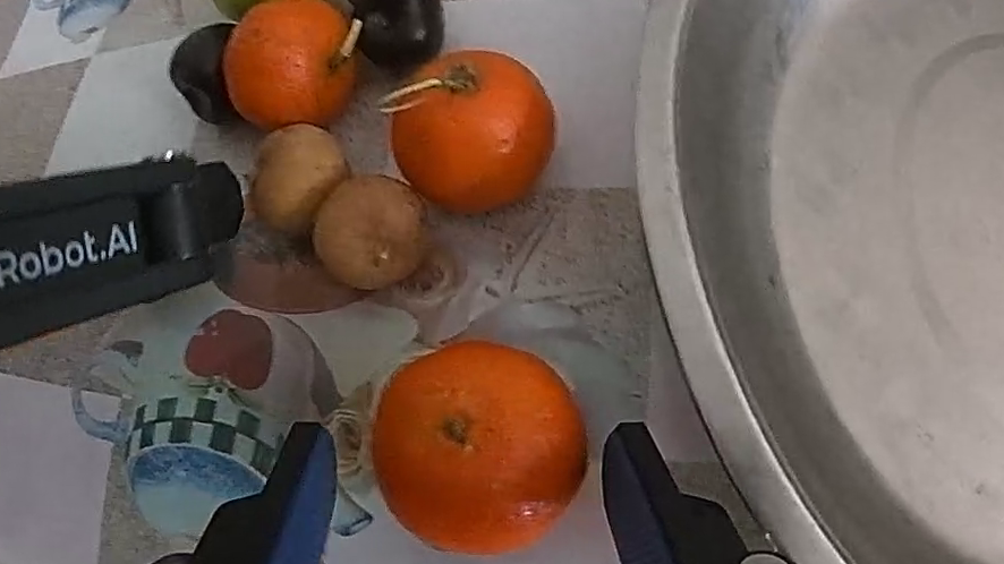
The real-world width of the orange located at (475, 432) is close to 3.8cm.
A gripper closing on the tangerine located at (475, 119) needs an opening of about 3.5cm.
When the orange located at (475, 432) and the tangerine located at (475, 119) are compared by distance to the camera, the closer is the orange.
